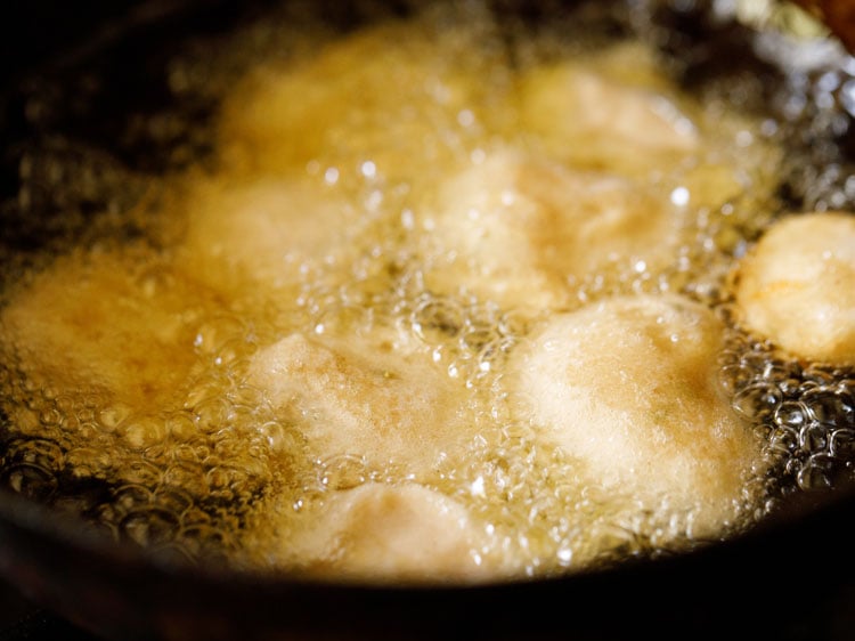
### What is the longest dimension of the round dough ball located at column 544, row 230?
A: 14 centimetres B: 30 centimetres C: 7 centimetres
C

